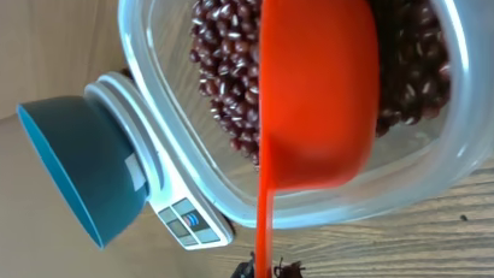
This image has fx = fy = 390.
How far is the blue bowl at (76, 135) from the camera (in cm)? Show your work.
Actual size ≈ 14.0 cm
Opposite edges: (53, 98), (129, 224)
Size in the image = √((129 − 53)² + (224 − 98)²) = 147 px
Distance from the camera = focal length × actual size / size in the image = 390 × 14.0 / 147 = 37.1 cm
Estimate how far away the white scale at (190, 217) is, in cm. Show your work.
Actual size ≈ 21.1 cm
Opposite edges: (98, 79), (211, 247)
Size in the image = √((211 − 98)² + (247 − 79)²) = 202 px
Distance from the camera = focal length × actual size / size in the image = 390 × 21.1 / 202 = 40.7 cm
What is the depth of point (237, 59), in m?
0.17
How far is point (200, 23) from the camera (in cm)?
17.7
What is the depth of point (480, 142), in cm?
7.6
